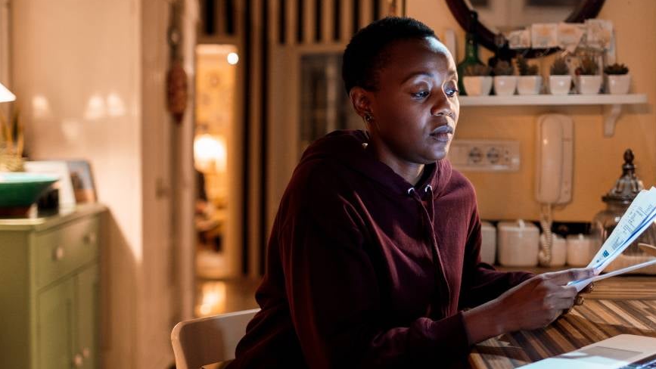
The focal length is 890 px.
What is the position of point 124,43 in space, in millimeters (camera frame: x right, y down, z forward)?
(-846, -587, 3687)

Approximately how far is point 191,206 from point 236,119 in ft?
8.46

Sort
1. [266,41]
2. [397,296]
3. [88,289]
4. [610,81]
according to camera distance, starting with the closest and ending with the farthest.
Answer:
[397,296], [610,81], [88,289], [266,41]

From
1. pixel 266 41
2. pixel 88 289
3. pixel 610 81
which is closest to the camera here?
pixel 610 81

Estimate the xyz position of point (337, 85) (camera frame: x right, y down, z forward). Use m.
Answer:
(0.07, -0.81, 7.27)

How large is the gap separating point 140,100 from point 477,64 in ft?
5.62

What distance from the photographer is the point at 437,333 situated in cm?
139

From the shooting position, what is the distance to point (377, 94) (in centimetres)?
164

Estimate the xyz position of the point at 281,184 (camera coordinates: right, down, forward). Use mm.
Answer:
(-384, -3, 7401)

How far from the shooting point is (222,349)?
5.69ft

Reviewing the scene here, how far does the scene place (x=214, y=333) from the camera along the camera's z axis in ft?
5.66

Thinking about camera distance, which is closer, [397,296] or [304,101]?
[397,296]

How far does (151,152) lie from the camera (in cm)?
390

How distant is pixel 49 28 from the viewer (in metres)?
3.72

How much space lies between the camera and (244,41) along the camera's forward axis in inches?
279

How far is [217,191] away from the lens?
27.2 feet

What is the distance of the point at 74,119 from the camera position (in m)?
3.72

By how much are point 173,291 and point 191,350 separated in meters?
2.83

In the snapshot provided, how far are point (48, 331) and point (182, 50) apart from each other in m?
1.93

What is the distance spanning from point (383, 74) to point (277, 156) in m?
5.67

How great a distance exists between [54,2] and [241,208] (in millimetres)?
3710

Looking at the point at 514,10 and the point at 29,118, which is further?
the point at 29,118
